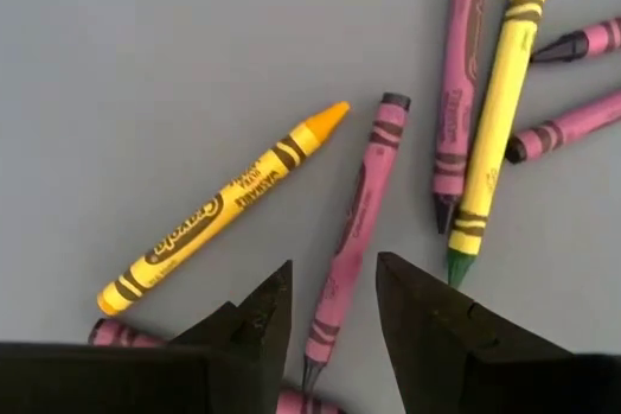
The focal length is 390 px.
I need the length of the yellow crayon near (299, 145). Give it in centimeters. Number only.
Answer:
9.4
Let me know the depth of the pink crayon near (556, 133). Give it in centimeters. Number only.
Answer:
11.0
